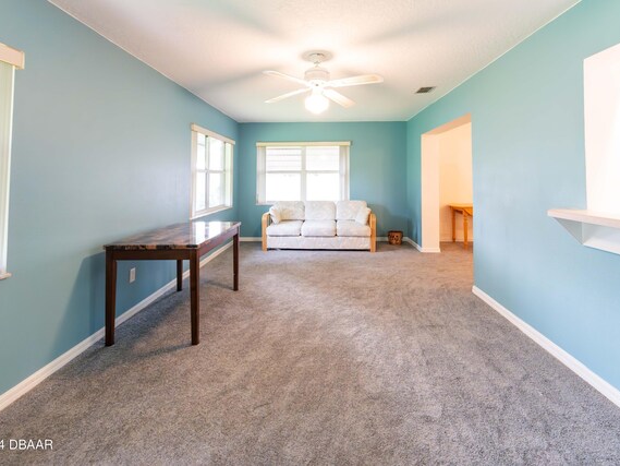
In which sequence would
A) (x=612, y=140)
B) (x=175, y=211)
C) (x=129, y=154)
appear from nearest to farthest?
(x=612, y=140), (x=129, y=154), (x=175, y=211)

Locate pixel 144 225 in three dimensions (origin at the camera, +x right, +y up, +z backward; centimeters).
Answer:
(-157, 7, -307)

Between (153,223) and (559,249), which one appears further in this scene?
(153,223)

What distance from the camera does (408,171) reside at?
6.29 meters

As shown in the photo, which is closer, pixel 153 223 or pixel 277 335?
pixel 277 335

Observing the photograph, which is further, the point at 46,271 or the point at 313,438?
the point at 46,271

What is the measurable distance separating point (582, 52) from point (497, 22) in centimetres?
65

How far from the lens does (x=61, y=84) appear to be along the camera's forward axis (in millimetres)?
2043

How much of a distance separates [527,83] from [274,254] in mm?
4000

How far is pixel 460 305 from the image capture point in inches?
119

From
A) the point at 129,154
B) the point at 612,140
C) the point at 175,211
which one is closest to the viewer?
the point at 612,140

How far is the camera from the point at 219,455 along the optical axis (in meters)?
1.34

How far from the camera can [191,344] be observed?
2298 millimetres

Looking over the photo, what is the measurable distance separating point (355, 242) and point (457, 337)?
10.7ft

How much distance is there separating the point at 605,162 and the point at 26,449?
10.6 ft

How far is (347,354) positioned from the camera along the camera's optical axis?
85.1 inches

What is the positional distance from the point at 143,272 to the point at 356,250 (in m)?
3.50

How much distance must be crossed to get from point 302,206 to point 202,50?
148 inches

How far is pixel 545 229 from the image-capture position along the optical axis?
88.5 inches

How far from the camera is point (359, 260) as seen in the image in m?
4.92

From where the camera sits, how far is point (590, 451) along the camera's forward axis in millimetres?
1327

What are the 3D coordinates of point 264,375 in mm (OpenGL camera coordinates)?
(-269, -848, -1910)

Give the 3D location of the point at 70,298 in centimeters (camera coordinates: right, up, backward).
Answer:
(-158, -43, -214)
